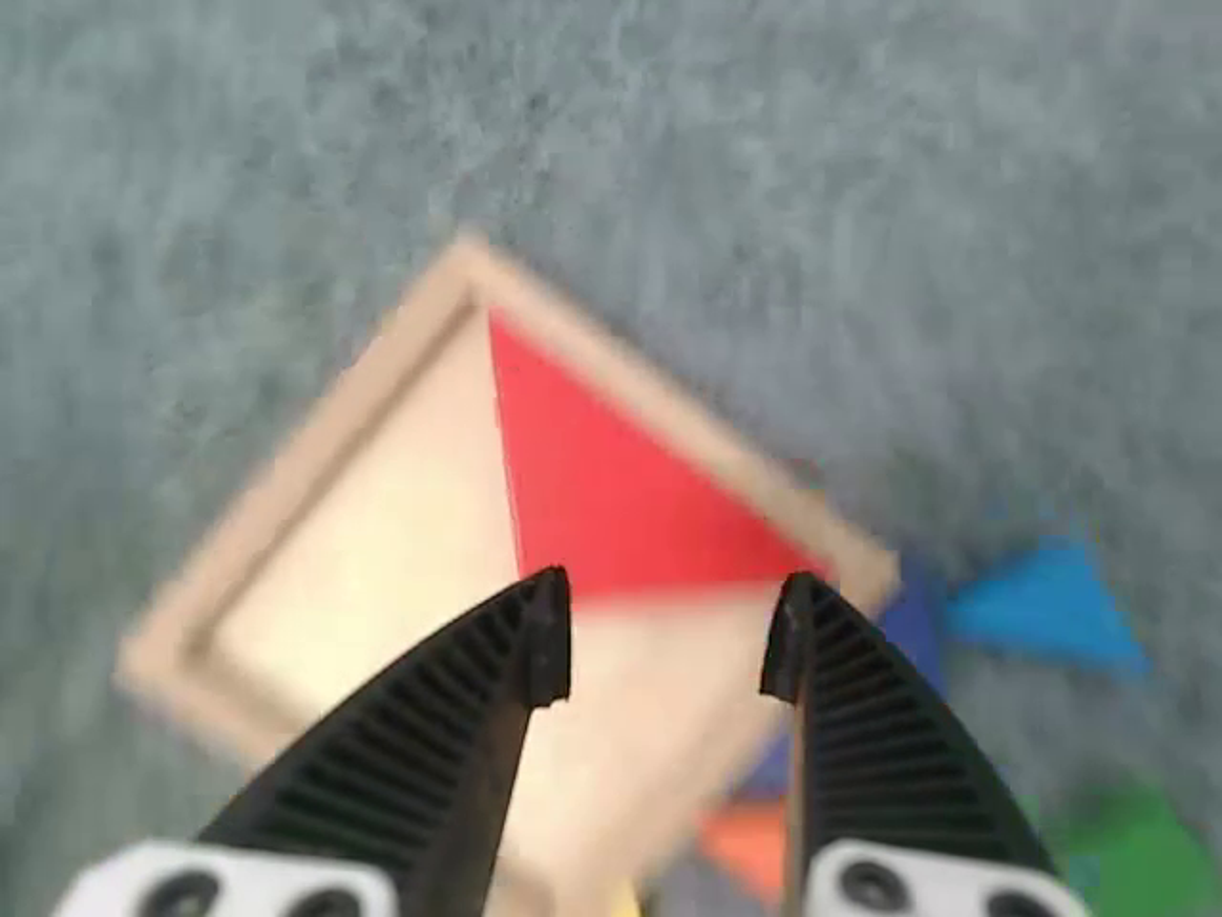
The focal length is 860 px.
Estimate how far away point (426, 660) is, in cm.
10.4
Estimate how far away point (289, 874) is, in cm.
7.2
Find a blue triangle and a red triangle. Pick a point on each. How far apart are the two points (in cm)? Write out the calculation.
Blue triangle: pixel (1045, 606), depth ≈ 19.1 cm
Red triangle: pixel (608, 505), depth ≈ 18.9 cm
Offset in the image plane ≈ 9.9 cm
Depth offset = 19.1 − 18.9 = 0.2 cm
Total distance = √(offset in the image plane² + depth offset²) = √(9.9² + 0.2²) = 9.9 cm
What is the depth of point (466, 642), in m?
0.109
